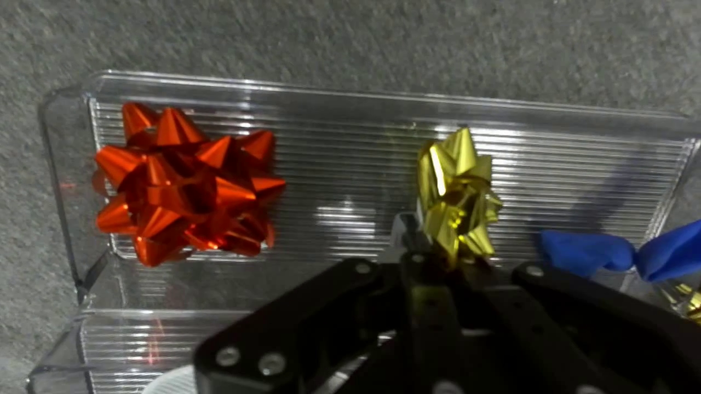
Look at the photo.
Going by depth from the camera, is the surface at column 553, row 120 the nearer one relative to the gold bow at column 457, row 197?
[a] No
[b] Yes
[a] No
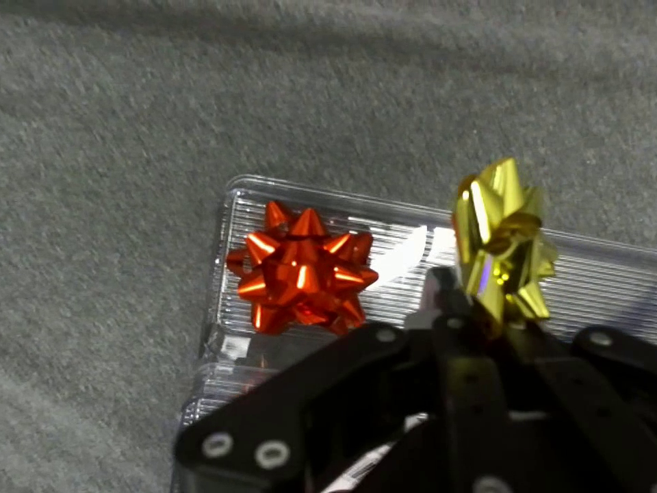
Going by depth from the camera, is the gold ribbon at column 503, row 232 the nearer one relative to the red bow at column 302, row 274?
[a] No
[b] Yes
[b] Yes
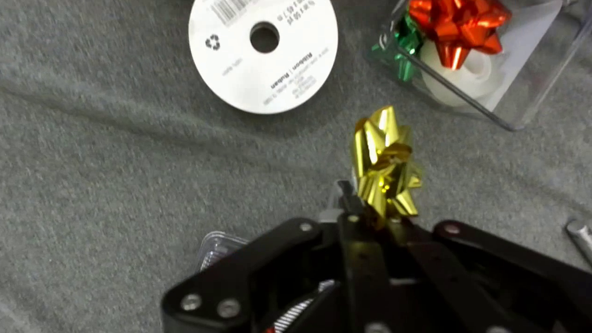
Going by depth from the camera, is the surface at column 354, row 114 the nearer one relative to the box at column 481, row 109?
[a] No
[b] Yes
[a] No
